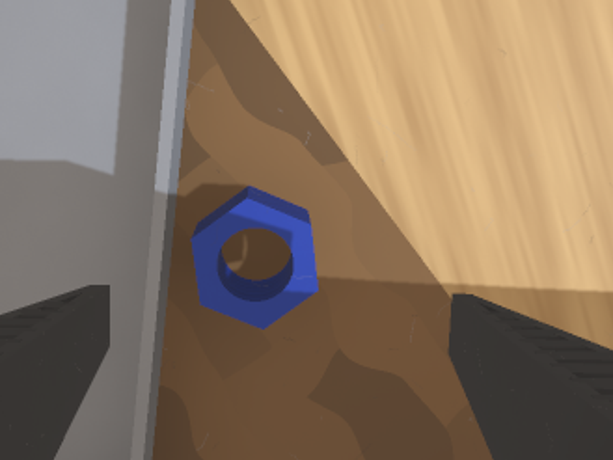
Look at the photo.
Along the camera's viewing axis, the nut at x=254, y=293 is 22.7 cm out.
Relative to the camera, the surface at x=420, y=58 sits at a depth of 22.4 cm.
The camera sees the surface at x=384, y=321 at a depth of 24.6 cm.
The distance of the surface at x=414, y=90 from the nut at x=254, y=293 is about 8.8 cm.
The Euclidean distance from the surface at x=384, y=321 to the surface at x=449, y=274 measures 2.9 cm.
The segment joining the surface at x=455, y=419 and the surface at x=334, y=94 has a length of 13.0 cm.
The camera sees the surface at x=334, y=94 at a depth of 22.5 cm.
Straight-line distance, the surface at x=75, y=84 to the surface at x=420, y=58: 11.6 cm.
